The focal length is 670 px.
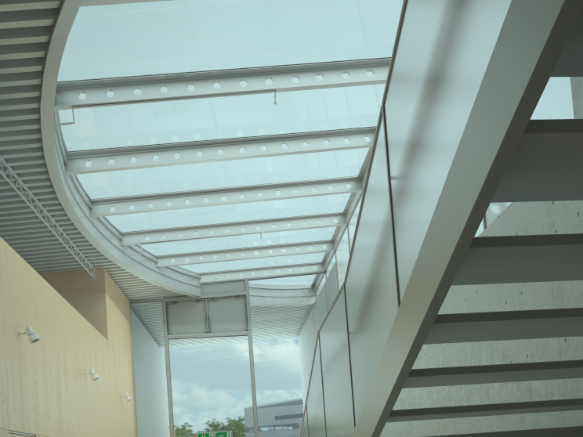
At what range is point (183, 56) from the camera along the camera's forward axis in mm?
8124

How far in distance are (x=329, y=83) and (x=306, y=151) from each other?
173 centimetres

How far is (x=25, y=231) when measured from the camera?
11.0 meters

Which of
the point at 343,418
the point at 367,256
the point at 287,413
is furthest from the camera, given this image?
the point at 287,413

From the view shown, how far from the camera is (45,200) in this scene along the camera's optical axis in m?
9.98

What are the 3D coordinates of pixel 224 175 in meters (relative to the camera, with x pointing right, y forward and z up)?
(-1.05, 11.23, 0.61)

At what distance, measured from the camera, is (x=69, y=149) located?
9752mm

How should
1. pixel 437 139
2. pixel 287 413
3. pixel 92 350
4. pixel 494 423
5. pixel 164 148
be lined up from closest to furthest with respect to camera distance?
pixel 437 139 < pixel 494 423 < pixel 164 148 < pixel 92 350 < pixel 287 413

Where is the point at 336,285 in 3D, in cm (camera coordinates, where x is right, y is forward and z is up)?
(98, 1488, -143)

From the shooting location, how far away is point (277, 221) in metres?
13.5

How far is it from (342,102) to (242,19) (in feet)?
7.35

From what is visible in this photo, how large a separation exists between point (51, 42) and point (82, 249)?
6123mm

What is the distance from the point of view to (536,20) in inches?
68.5

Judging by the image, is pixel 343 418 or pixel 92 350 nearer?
pixel 343 418

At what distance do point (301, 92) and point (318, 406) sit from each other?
4390 mm

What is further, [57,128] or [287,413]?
[287,413]

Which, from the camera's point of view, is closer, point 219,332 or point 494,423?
point 494,423

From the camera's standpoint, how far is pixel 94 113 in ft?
29.4

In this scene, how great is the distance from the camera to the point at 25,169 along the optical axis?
8963 millimetres

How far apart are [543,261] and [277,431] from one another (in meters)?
13.6

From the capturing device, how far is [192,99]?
8440 millimetres

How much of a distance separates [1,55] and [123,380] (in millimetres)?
8612

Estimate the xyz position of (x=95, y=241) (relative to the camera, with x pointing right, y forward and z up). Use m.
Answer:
(-3.25, 11.65, -0.41)
